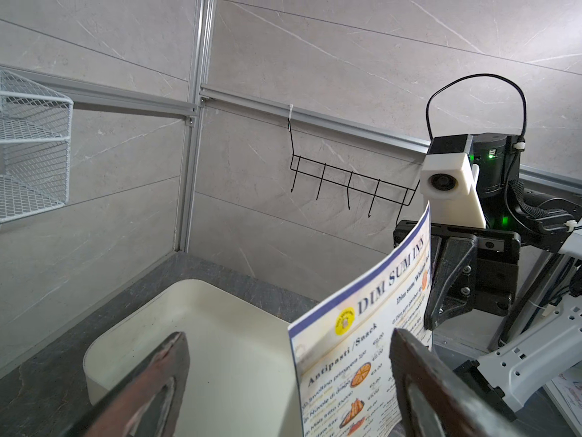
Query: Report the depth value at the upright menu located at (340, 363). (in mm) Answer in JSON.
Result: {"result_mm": 127}
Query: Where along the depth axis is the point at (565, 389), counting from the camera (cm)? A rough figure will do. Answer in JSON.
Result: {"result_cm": 65}
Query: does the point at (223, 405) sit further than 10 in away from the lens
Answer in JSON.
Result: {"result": true}
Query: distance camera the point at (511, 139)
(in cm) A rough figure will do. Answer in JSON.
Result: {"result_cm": 27}
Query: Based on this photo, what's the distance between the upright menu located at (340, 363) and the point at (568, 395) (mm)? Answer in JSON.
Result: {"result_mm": 916}
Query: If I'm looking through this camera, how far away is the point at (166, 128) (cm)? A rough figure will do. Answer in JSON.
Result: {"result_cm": 63}
